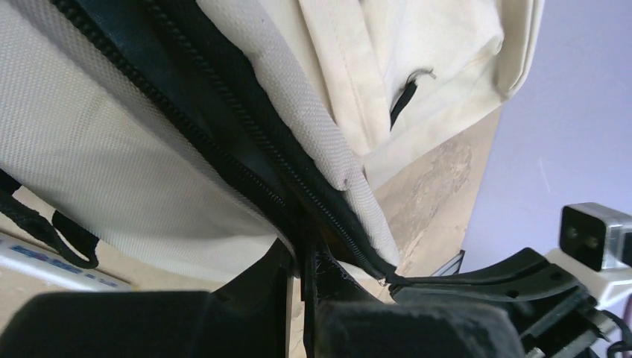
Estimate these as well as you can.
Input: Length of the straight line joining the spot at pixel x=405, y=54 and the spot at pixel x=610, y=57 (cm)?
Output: Approx. 41.9 cm.
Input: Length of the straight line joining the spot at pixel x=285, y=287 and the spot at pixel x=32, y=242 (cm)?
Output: Approx. 14.9 cm.
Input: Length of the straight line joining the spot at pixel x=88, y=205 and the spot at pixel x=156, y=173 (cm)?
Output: Approx. 2.7 cm.
